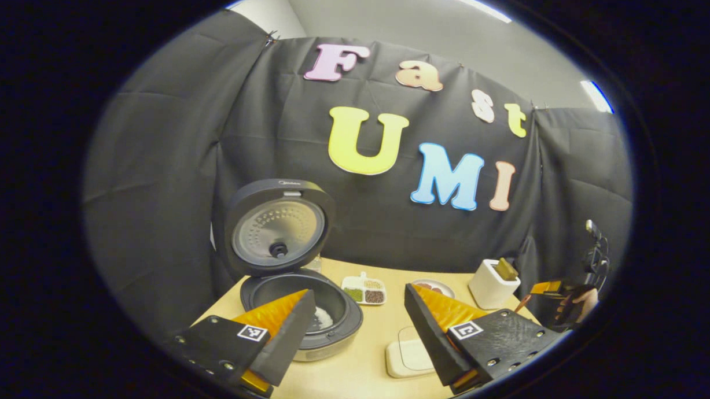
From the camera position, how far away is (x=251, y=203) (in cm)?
29.5

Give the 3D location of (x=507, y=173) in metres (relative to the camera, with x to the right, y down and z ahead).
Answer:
(0.887, -0.178, 0.797)

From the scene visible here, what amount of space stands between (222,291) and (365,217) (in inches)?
39.41

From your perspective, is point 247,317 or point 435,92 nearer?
point 247,317

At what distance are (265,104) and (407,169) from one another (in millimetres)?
812

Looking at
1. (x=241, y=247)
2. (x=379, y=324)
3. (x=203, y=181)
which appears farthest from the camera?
(x=203, y=181)

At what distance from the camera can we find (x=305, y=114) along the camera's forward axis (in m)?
0.789

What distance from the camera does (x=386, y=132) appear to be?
2.628ft

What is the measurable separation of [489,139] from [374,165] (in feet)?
2.251

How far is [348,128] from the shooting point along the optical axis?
80.3 centimetres

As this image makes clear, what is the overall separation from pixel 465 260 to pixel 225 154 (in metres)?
1.467

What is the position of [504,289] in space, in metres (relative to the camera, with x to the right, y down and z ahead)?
(0.555, 0.381, 0.436)

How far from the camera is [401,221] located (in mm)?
851

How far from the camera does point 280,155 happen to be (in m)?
0.809

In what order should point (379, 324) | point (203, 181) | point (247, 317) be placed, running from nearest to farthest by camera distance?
point (247, 317), point (379, 324), point (203, 181)

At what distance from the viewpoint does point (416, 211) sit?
2.774 feet

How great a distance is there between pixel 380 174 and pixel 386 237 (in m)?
0.337

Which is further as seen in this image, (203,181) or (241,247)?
(203,181)

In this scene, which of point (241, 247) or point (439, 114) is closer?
point (241, 247)

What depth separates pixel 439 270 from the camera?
0.884 m

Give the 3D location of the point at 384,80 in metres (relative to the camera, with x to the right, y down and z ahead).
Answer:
(0.145, -0.699, 0.757)

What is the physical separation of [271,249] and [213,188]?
64.2cm

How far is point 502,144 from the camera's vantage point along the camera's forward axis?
0.778m
